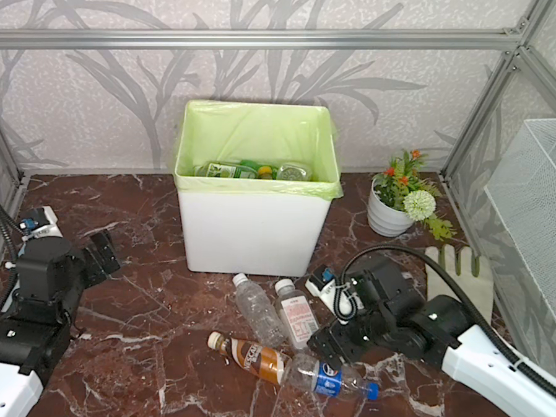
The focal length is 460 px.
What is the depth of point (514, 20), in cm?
96.6
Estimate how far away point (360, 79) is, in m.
1.077
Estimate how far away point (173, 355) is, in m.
0.913
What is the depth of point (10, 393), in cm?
48.3
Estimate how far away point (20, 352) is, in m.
0.518
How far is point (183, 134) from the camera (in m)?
0.869
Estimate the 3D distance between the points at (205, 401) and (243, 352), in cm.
11.4
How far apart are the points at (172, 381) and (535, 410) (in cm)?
59.6
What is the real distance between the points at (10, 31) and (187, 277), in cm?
64.9
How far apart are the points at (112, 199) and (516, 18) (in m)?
1.004
